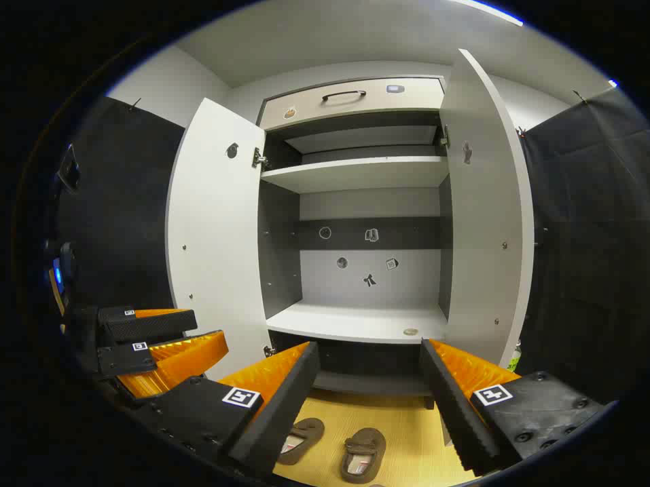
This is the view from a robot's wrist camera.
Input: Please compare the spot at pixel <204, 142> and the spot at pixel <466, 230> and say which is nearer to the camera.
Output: The spot at pixel <466, 230>.
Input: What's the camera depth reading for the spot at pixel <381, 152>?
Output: 28.1 inches.
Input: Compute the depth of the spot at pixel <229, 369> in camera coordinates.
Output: 15.0 inches.
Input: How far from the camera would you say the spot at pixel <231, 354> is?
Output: 16.0 inches.
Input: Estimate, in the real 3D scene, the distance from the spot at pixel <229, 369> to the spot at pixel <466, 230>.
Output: 23.2 inches.
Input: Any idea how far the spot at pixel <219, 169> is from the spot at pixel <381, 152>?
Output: 22.2 inches.
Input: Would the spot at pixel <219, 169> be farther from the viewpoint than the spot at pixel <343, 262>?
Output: No.
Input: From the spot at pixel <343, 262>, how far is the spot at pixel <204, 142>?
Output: 24.0 inches.
